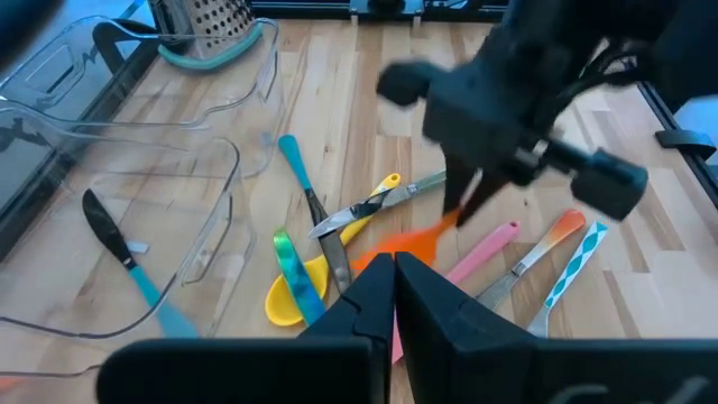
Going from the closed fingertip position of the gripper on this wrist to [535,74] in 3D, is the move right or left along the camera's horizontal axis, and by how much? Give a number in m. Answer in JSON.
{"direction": "right", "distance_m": 0.084}

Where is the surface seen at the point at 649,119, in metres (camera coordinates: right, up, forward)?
(0.367, 0.110, 0.458)

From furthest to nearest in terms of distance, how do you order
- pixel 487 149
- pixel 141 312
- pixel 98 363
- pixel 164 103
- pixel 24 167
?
pixel 164 103
pixel 24 167
pixel 141 312
pixel 98 363
pixel 487 149

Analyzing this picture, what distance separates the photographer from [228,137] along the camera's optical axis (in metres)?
0.451

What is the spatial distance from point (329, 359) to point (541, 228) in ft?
1.237

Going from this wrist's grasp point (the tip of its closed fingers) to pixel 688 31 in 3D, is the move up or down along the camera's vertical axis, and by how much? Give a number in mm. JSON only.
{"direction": "up", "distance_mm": 83}

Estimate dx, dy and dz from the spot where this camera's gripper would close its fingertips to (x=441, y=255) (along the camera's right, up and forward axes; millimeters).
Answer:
(66, -29, 238)

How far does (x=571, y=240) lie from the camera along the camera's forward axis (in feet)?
1.158

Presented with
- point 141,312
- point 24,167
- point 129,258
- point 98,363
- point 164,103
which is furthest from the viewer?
point 164,103

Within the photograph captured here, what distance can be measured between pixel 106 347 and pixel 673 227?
0.540 meters

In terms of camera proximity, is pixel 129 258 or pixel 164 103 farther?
pixel 164 103

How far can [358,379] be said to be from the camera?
0.036 metres

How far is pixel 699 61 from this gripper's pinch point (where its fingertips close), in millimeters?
142

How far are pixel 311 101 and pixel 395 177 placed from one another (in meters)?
0.178

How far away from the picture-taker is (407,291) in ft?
0.271

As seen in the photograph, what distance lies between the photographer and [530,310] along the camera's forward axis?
31.2cm

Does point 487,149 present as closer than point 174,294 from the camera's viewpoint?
Yes

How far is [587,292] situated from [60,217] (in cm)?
53.0

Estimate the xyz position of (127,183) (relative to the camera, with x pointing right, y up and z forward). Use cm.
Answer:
(-26.6, 2.5, 40.9)

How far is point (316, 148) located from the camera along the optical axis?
17.25 inches

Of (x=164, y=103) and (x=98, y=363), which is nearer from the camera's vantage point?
(x=98, y=363)

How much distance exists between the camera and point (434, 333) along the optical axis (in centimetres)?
6.5

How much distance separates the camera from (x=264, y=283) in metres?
0.333

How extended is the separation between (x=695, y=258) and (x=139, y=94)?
683 millimetres

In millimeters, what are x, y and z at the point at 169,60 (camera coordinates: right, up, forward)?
(-285, 216, 536)

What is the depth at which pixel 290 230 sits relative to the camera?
1.205 ft

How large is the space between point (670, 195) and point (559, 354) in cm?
46.9
